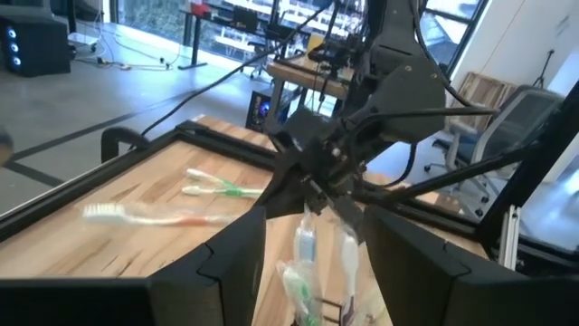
Depth to the surface at <81, 97>, please. Use feet. -> 9.0
Report the depth value at the surface at <178, 224>. Use feet. -> 1.5
How far apart, point to point, are the surface at <161, 187> and the surface at <81, 97> (feet)? -> 9.5
Camera-to-surface at <429, 220> range (feet)? -> 2.1
For this image, is the camera closer to the surface at <161, 187> or not, when compared with the surface at <247, 18>? (yes/no) -> yes
Estimate how far from the lens the surface at <136, 48> is. Use feet. -> 14.3
What is the depth value of the surface at <112, 94> (feet)? -> 9.8
